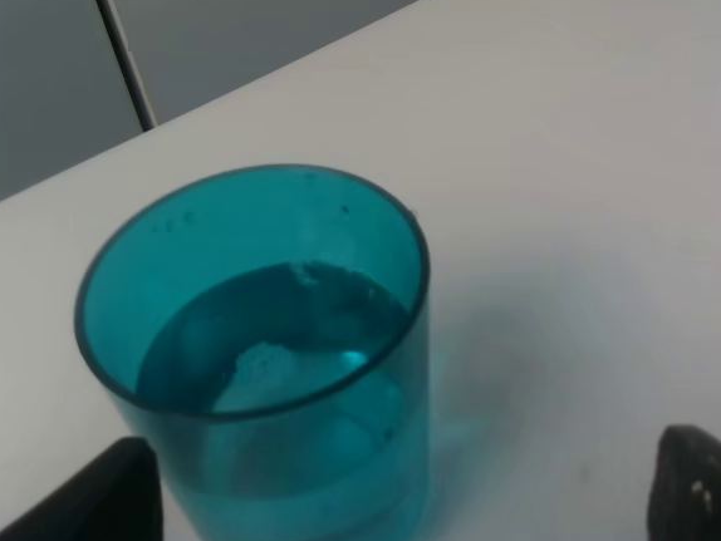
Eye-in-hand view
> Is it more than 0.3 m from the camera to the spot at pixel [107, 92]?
yep
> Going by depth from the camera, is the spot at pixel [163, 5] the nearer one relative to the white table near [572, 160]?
nope
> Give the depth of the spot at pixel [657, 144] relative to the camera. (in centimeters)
33.2 cm
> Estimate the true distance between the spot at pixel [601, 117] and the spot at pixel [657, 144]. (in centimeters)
3.0 cm
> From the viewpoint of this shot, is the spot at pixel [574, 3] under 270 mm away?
nope
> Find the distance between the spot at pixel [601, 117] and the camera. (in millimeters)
350 mm
